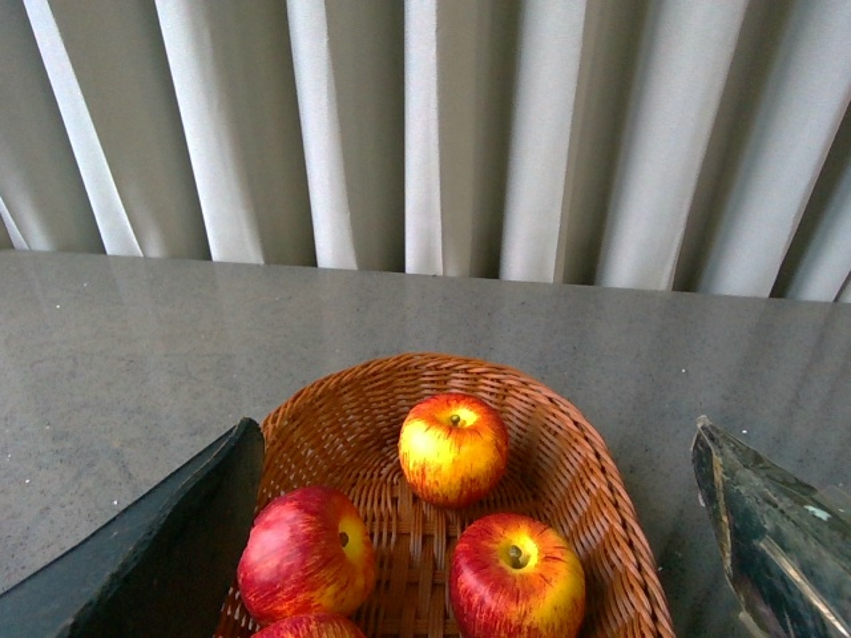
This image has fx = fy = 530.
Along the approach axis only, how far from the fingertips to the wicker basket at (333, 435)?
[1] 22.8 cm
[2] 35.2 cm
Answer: 1
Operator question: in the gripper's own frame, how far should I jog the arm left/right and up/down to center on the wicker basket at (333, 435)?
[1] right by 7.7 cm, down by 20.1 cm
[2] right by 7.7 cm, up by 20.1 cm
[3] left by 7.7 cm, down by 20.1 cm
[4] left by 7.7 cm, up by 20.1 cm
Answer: 3
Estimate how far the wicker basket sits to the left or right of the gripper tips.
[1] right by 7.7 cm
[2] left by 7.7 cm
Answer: 2
